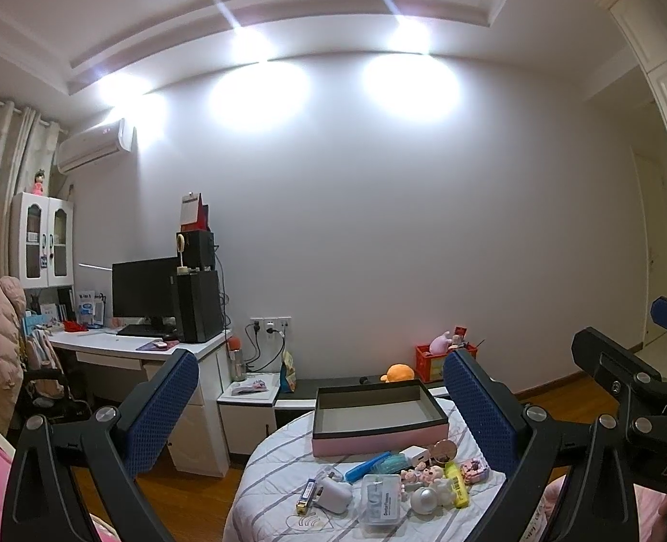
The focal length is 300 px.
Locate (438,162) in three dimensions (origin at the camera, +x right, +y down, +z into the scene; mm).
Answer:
(659, -673, 1683)

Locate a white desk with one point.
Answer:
(133, 348)

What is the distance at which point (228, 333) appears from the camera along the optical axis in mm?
1638

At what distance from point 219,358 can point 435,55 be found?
2.486 m

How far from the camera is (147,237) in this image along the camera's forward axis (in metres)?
1.707

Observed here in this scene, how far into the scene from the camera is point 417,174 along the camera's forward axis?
5.525 ft

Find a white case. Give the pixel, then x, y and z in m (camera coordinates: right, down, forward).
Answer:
(336, 497), at (0.010, 0.347, 0.358)

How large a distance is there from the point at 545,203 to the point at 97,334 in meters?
3.174

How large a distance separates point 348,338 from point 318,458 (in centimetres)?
119.8

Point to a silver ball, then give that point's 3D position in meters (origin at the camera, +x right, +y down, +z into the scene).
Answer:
(425, 500), at (0.139, 0.334, 0.321)

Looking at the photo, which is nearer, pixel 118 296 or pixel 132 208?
pixel 118 296

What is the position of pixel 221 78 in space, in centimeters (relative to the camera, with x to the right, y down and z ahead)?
(-78.9, -138.6, 168.6)

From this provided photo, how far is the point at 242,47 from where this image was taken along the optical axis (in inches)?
59.08

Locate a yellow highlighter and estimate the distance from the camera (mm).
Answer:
[456,485], 358 mm

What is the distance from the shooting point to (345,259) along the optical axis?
1692mm

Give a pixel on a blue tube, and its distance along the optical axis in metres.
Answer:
[366, 466], 0.448 metres

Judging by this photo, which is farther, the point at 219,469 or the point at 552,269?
the point at 552,269

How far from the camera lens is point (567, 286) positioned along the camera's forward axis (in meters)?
1.692

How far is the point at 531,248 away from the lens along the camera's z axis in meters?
1.692

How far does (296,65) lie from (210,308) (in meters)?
1.683

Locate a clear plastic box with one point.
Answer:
(379,502)

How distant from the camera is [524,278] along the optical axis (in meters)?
1.695

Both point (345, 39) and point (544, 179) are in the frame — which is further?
point (544, 179)
